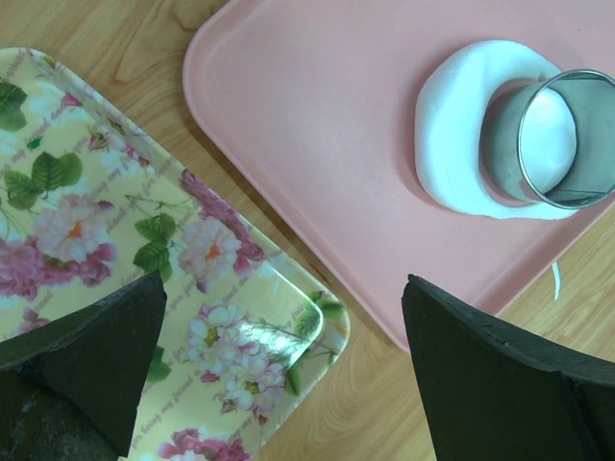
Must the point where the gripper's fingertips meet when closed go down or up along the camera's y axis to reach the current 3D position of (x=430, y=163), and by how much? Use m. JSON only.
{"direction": "up", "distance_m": 0.053}

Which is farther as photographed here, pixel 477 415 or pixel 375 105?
pixel 375 105

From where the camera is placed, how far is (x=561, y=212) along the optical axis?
240 mm

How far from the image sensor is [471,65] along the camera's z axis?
0.215 metres

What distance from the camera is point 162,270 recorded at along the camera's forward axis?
0.206 meters

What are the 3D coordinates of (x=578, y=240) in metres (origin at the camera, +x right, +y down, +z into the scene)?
(0.171, 0.007, 0.269)

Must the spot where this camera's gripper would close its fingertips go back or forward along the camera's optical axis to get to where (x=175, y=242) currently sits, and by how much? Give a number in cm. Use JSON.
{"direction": "forward", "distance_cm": 5.7}

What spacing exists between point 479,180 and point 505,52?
0.068 metres

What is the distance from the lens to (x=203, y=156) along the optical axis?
206 millimetres

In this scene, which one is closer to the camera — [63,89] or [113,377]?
[113,377]

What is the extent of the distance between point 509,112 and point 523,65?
3.6 cm

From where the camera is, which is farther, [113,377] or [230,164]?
[230,164]

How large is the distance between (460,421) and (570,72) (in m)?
0.190

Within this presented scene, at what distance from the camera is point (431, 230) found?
0.793ft

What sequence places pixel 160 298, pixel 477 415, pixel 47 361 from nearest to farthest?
pixel 47 361 → pixel 477 415 → pixel 160 298

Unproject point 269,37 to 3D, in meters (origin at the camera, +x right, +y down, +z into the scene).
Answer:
(-0.019, -0.095, 0.205)

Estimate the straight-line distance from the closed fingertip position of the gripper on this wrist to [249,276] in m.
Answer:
0.072

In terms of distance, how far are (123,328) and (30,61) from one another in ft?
0.442

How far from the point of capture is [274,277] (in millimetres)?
221

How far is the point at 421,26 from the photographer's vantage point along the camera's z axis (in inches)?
8.74

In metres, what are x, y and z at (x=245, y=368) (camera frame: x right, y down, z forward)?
(-0.034, 0.075, 0.224)

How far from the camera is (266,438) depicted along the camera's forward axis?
220mm

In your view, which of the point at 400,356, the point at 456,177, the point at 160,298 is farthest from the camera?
the point at 400,356

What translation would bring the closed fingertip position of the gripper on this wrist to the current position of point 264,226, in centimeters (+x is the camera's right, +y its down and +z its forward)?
(-1.4, -2.1, 7.0)

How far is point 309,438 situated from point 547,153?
21.7cm

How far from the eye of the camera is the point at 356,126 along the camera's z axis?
22.1 centimetres

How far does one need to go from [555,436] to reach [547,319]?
0.236m
